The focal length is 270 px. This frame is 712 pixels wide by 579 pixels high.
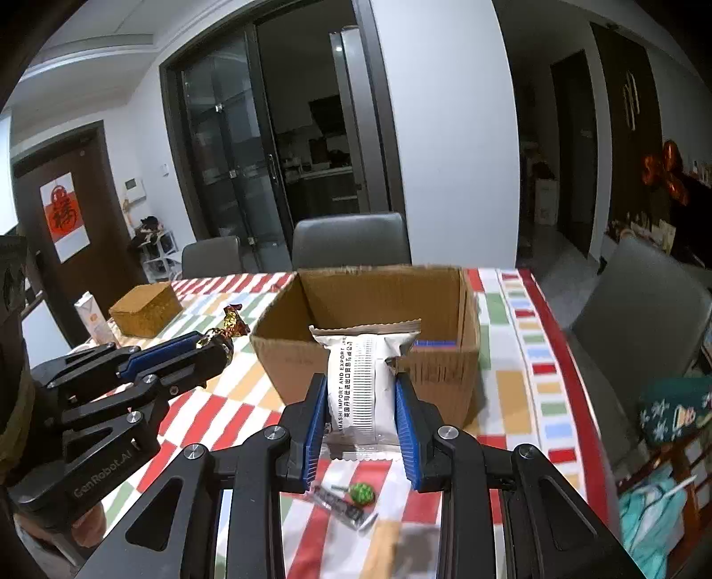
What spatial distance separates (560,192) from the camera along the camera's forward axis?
243.9 cm

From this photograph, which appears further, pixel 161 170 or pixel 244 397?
pixel 161 170

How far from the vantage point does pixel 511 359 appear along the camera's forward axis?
0.374m

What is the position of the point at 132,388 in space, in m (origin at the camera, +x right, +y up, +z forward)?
(-0.098, -0.035, 0.084)

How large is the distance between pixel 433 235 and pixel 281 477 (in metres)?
1.419

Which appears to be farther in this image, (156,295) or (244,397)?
(156,295)

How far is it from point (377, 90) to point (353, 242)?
85.8 centimetres

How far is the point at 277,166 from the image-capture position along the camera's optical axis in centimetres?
144.4

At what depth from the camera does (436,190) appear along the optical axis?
1221 millimetres

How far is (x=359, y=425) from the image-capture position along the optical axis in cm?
9.8

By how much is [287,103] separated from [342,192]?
4.969ft

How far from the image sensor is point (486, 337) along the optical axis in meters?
0.427

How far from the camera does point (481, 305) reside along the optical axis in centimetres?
50.3

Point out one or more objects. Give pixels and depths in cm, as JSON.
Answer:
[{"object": "open cardboard box", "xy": [444, 374], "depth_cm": 23.4}, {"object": "green candy", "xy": [362, 494], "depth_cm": 23.7}, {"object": "small sachet", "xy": [342, 504], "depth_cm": 23.2}, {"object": "white snack packet", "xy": [362, 383], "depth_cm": 10.4}]

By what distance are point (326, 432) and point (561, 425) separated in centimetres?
33.3

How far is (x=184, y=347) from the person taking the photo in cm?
13.5

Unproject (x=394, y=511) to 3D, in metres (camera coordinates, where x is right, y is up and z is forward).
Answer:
(0.036, -0.215, 0.229)

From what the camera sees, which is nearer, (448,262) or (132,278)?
(448,262)
